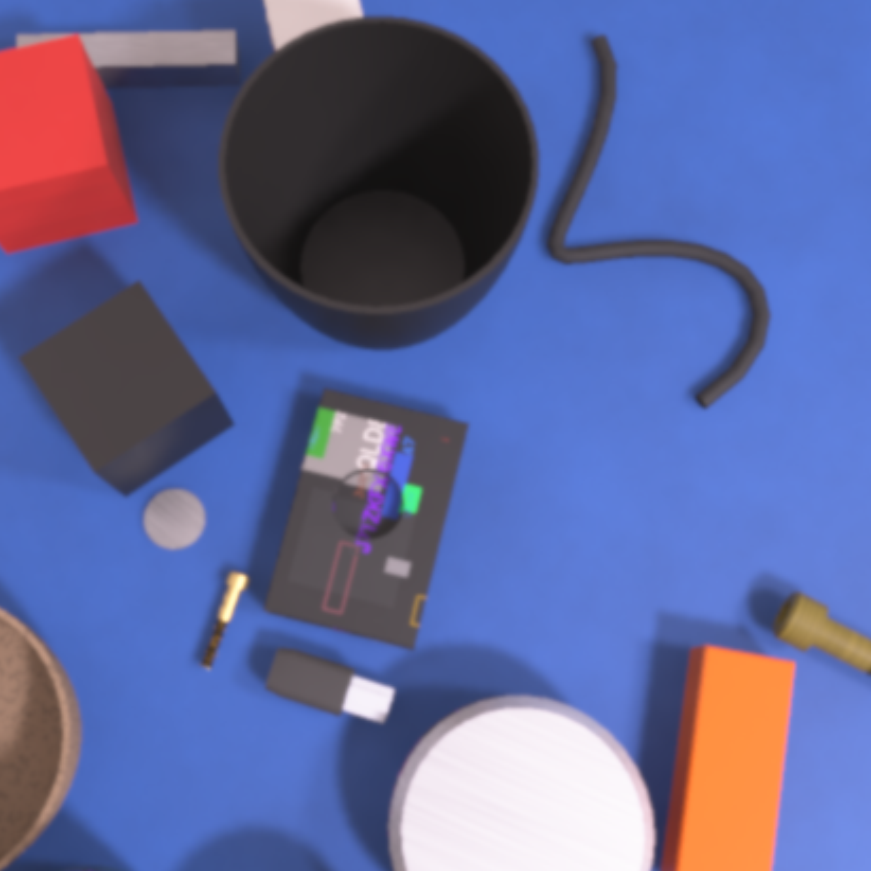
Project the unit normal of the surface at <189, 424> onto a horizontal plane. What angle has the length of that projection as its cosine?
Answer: About 0°.
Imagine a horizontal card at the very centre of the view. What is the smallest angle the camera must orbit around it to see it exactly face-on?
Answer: About 13°.
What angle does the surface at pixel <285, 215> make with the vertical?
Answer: About 15°.
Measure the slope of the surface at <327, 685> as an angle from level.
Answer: About 0°.
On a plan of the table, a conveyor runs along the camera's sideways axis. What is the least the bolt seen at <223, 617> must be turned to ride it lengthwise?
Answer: About 72°.
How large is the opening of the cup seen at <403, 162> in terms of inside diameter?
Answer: About 94 millimetres.
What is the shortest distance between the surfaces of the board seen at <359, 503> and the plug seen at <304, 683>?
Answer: About 10 millimetres.
